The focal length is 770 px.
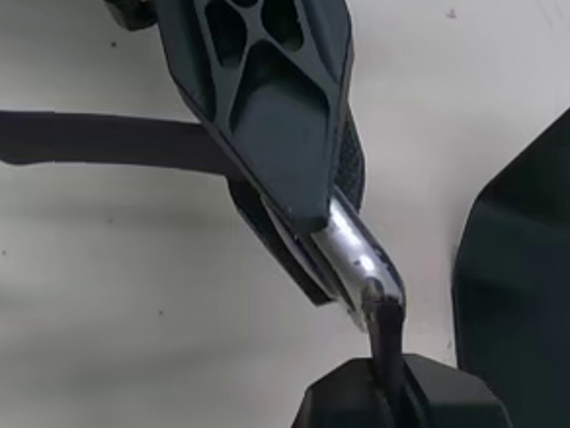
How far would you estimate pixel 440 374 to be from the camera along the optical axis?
8.3cm

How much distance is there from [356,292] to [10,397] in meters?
0.11

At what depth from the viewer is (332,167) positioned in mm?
103

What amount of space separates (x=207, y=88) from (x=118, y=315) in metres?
0.10

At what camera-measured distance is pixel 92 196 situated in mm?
212

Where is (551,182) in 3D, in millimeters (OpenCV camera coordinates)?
(84, -9, 244)

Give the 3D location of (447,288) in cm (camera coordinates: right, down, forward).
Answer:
(5.3, 2.5, 24.9)

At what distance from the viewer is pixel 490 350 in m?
0.23

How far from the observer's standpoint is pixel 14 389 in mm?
173

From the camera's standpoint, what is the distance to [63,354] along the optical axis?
0.599 feet

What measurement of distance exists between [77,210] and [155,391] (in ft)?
0.18

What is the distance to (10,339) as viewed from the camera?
7.07 inches

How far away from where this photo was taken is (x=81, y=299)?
19.3cm

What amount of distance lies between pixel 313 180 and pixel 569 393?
0.566 feet

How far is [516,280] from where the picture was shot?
0.834 ft

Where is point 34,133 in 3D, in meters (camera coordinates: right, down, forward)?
(-0.044, -0.014, 0.138)

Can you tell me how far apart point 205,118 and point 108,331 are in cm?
9.9

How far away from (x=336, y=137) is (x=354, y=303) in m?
0.02
